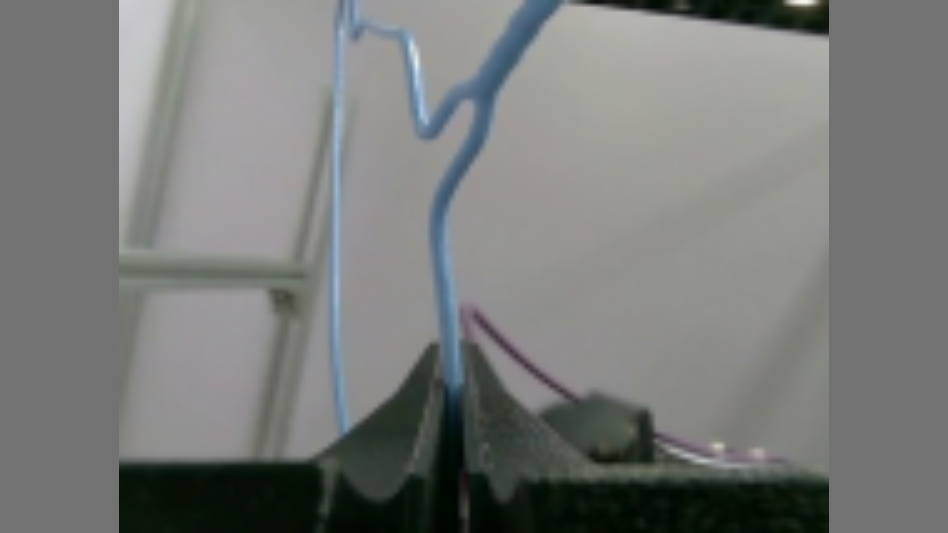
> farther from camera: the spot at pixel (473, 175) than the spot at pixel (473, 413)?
yes
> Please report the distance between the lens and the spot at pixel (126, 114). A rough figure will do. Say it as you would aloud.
thirty-two inches
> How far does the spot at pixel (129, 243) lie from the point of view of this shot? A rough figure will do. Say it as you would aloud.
thirty-four inches
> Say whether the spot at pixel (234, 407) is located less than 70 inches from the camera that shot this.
yes
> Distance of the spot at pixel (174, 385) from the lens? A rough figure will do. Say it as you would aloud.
thirty-five inches
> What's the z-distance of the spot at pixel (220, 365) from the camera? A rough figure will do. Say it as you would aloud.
thirty-four inches
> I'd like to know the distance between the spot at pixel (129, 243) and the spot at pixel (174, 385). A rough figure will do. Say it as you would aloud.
eight inches
